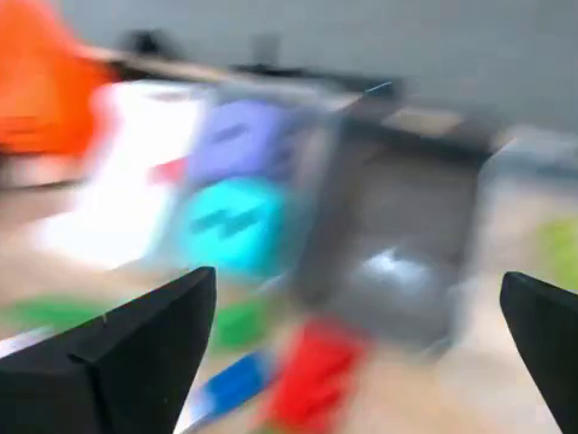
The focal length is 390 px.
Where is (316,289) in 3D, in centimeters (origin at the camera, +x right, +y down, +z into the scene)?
(2.6, 6.7, 35.8)

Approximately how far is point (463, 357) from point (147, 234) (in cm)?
35.7

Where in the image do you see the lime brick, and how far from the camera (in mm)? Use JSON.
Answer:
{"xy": [566, 246], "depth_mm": 314}

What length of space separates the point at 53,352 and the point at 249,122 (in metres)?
0.330

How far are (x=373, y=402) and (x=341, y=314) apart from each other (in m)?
0.080

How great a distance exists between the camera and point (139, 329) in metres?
0.072

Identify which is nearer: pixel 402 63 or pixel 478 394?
pixel 478 394

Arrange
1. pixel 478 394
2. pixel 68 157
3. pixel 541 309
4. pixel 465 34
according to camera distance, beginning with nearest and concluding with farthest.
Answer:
pixel 541 309, pixel 478 394, pixel 68 157, pixel 465 34

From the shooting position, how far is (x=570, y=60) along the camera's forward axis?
1.216 metres

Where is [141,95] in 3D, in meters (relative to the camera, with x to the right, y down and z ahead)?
(-0.172, -0.142, 0.477)

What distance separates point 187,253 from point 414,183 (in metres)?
0.228

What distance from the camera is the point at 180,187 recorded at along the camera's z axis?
40.0 centimetres

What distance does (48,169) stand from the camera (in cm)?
59.4

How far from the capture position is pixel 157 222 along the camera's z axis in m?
0.469

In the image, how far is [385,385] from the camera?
334 mm

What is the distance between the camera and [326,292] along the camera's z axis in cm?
37.0

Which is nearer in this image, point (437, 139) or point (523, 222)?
point (523, 222)

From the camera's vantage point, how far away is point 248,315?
37.1cm
